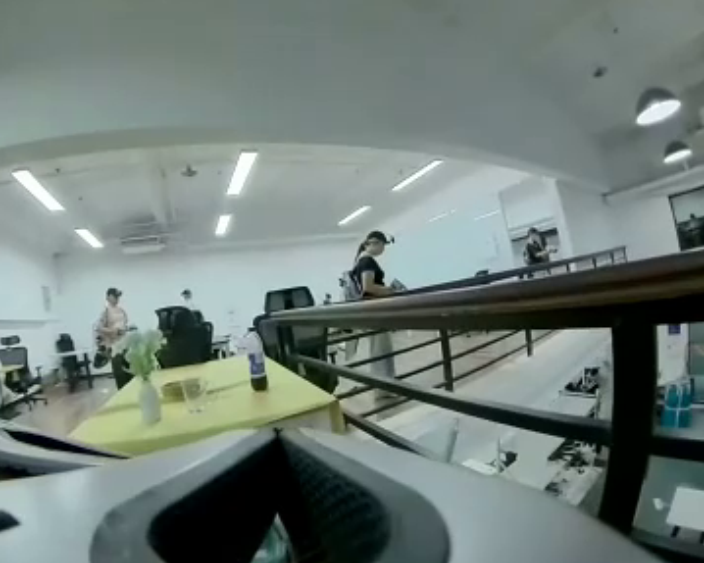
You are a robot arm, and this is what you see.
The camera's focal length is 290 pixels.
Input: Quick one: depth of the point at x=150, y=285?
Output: Approximately 474.9 centimetres.
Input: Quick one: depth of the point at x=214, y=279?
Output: Approximately 507.7 centimetres.
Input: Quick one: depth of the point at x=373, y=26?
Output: Approximately 213.4 centimetres.
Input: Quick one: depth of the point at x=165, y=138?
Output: Approximately 143.1 centimetres.
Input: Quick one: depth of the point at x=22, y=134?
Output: Approximately 89.6 centimetres.
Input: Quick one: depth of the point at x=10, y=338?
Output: Approximately 249.5 centimetres.
